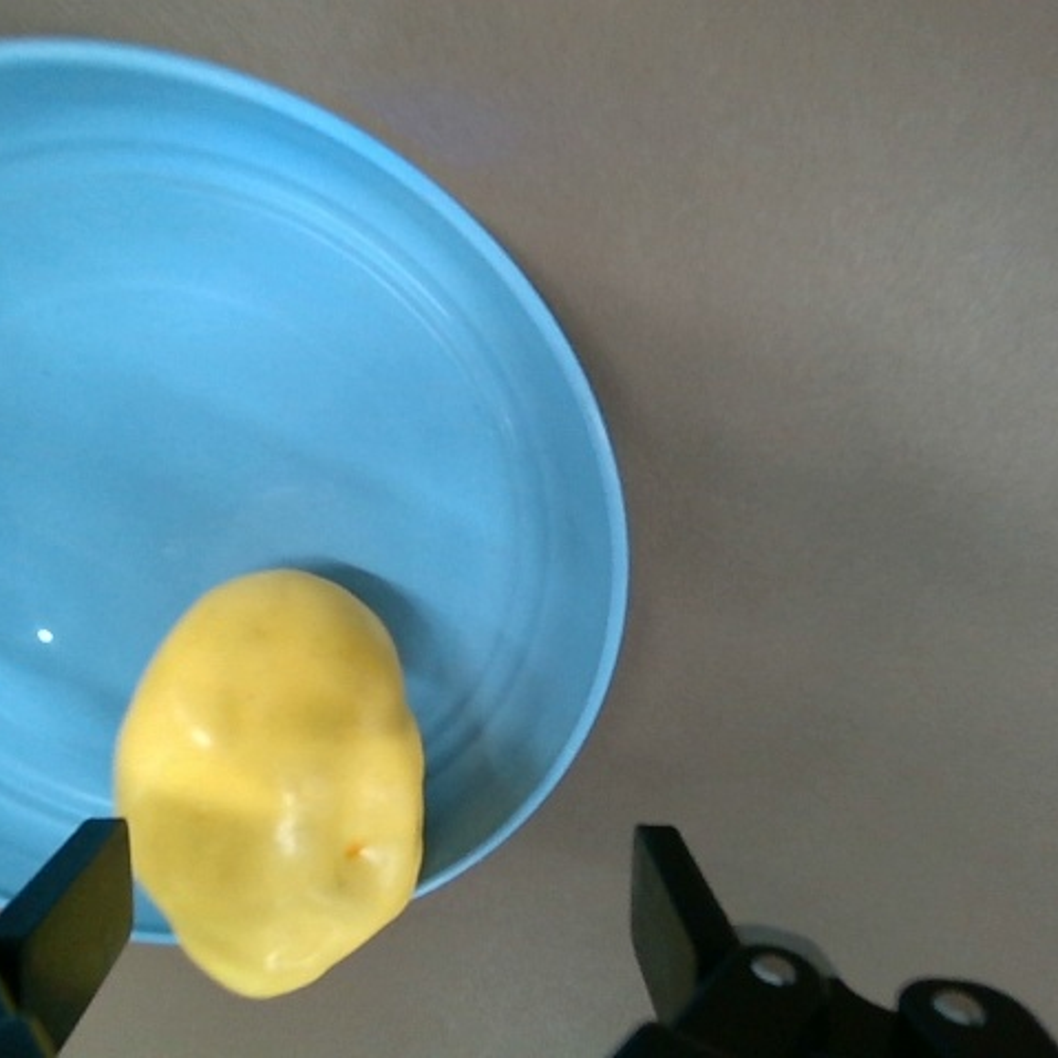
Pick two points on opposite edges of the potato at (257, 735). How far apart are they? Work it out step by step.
Physical span ≈ 8.1 cm
Endpoints: (216, 588), (324, 972)
Span in the image = √((324 − 216)² + (972 − 588)²) = 399 px
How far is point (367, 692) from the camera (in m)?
0.171
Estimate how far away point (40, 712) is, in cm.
20.7
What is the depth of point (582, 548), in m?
0.184
